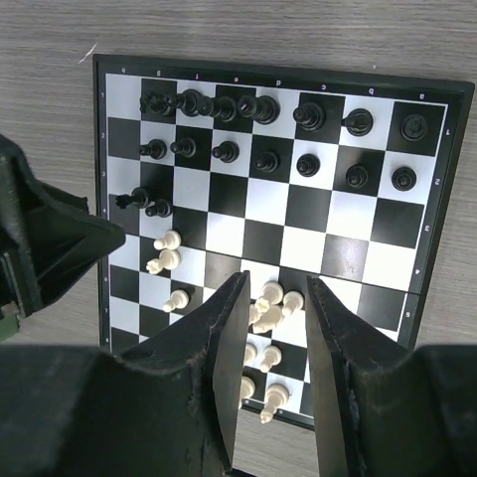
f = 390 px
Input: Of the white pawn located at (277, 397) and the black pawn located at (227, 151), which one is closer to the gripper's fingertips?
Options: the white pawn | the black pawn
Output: the black pawn
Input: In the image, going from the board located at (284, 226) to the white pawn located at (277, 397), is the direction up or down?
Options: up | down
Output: down
